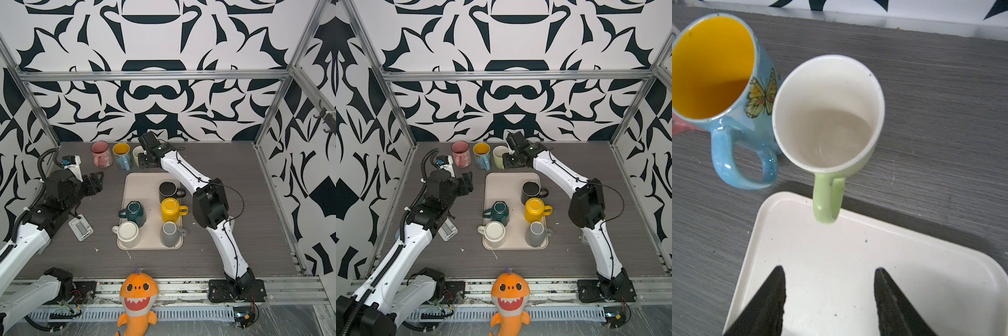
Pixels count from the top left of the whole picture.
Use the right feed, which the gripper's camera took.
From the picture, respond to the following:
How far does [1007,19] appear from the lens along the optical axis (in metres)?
0.249

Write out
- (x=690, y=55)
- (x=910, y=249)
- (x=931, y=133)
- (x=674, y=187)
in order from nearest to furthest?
(x=690, y=55)
(x=910, y=249)
(x=931, y=133)
(x=674, y=187)

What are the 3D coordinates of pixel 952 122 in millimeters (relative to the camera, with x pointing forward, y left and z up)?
(227, -129, 49)

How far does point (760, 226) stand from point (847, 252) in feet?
0.360

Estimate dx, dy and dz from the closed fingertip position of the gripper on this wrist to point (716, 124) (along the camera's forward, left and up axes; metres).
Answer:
(0.042, 0.086, 0.082)

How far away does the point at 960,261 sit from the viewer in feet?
0.655

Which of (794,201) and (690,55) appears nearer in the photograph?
(690,55)

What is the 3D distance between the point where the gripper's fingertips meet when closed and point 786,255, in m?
0.149

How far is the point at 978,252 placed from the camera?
19.0cm

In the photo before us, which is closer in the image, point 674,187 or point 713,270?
point 713,270

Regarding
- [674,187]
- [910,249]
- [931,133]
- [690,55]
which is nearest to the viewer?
[690,55]

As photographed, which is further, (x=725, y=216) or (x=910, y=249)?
(x=725, y=216)

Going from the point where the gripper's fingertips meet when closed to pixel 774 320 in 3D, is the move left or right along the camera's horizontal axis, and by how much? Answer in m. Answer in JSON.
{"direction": "left", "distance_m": 0.020}

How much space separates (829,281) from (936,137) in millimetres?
198

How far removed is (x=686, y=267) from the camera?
0.237 meters

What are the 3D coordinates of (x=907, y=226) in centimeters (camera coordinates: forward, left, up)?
(21.4, -7.4, -6.2)

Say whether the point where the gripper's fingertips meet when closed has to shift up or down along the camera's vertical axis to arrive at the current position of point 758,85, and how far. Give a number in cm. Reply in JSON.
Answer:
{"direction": "up", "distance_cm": 10.9}

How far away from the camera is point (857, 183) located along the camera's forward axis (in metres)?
0.228

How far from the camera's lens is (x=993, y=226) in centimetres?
20.5

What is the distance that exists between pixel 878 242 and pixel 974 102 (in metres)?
0.187

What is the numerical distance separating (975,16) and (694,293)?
1.616ft

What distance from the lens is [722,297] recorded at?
226mm

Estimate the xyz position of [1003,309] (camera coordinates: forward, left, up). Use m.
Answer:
(0.185, -0.153, -0.125)

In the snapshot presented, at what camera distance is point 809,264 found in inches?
8.55

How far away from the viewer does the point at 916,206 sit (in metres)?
0.216

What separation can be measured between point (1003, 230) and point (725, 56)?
1.044 feet

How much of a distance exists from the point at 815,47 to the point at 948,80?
0.178 metres
